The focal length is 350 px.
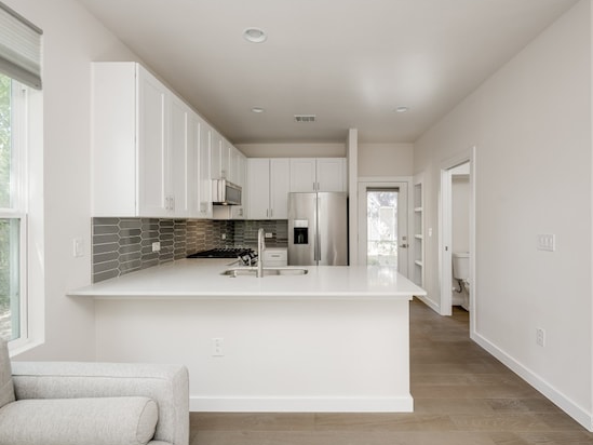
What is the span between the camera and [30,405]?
1.26 metres

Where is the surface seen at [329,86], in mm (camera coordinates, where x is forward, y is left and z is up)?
(3386, -331, 1323)

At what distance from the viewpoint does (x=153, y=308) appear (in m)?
2.32

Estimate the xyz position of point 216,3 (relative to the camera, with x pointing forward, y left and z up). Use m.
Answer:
(2.16, 0.49, 1.34)

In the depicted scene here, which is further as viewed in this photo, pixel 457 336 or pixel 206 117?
pixel 206 117

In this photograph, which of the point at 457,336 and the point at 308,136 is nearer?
the point at 457,336

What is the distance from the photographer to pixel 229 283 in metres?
2.26

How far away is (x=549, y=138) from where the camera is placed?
2364 mm

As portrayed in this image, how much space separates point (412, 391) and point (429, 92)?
2.83m

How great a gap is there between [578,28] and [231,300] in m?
2.76

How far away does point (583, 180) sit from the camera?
203 cm

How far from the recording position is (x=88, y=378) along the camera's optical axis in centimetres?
138

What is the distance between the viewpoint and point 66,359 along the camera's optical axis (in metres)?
2.06

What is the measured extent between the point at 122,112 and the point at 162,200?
0.62 meters

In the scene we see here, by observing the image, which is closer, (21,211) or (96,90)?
(21,211)

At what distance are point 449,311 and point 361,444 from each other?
10.6 feet

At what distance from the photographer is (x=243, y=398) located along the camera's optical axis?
2.30m

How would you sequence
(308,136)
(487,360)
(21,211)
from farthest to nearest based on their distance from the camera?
(308,136), (487,360), (21,211)

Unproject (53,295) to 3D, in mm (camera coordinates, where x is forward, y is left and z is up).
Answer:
(1976, 1336, -403)

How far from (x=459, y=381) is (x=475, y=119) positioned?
2495 mm

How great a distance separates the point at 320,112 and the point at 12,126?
3.03 meters

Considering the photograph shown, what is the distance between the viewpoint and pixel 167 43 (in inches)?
104

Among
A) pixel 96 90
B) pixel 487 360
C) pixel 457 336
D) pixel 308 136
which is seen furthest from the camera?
pixel 308 136
